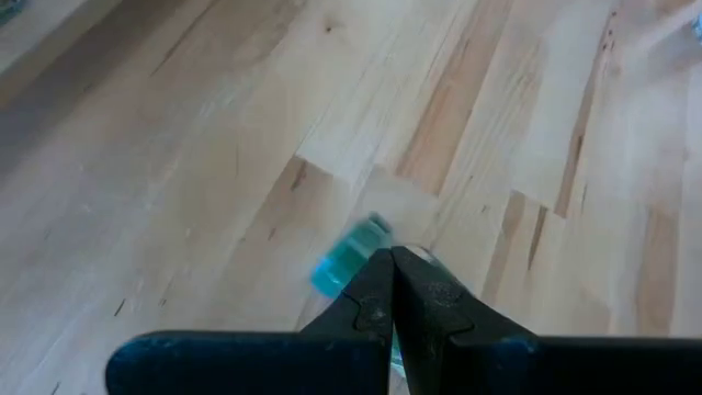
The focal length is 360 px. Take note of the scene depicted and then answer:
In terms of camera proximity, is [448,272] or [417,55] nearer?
[448,272]

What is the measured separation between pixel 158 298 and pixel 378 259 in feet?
0.396

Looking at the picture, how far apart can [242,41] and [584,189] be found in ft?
0.809

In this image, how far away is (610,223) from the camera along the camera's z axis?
0.797 feet

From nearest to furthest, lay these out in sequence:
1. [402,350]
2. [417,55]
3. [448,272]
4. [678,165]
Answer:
[402,350] → [448,272] → [417,55] → [678,165]

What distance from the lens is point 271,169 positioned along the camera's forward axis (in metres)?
0.193

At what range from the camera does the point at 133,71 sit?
189mm

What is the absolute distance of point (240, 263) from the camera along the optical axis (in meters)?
0.174

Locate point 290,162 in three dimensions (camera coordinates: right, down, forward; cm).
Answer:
(-3.5, -2.1, 19.7)

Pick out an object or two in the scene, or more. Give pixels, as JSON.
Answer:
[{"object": "blurred green jar", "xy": [349, 258]}]

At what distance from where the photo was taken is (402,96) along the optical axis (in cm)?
23.0

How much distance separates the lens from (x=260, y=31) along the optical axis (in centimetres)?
21.8

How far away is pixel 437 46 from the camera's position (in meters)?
0.251

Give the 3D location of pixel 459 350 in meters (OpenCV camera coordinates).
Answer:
(0.015, 0.022, 0.052)

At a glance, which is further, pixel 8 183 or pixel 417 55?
pixel 417 55

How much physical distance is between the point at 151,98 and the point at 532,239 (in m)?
0.236

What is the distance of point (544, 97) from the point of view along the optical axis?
264 mm

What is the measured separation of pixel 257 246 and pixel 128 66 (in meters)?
0.120
